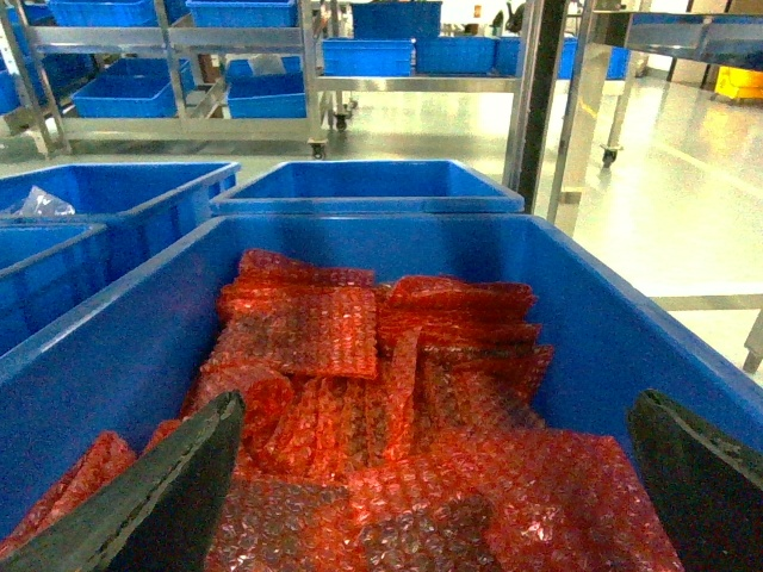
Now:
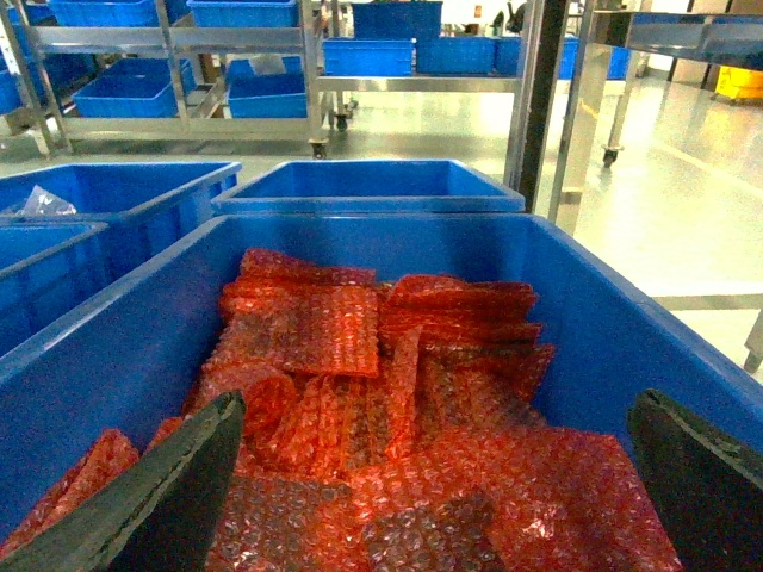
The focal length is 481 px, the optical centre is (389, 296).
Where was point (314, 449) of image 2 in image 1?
[312, 452]
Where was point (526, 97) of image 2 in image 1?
[525, 96]
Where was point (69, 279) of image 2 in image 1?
[67, 280]
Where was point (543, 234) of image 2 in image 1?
[542, 234]
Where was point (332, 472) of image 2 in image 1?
[329, 474]
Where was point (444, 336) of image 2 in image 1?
[442, 337]
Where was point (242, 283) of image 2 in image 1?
[240, 284]
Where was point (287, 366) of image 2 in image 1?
[286, 367]
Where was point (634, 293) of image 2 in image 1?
[633, 294]
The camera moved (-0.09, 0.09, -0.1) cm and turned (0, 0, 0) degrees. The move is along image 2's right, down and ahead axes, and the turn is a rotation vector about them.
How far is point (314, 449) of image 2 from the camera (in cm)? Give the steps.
Match in image 1: (312, 452)
Lens distortion: small
With the camera's turn undone = (312, 452) rotated by (0, 0, 0) degrees = (312, 452)
Parallax in y = 452 − 449 = 3 px, too small to triangulate
Estimated depth ≈ 28.2 cm
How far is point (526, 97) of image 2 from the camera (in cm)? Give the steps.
Match in image 1: (525, 96)
Lens distortion: small
With the camera's turn undone = (525, 96) rotated by (0, 0, 0) degrees = (525, 96)
Parallax in x = 525 − 526 = -1 px, too small to triangulate
Estimated depth ≈ 72.8 cm
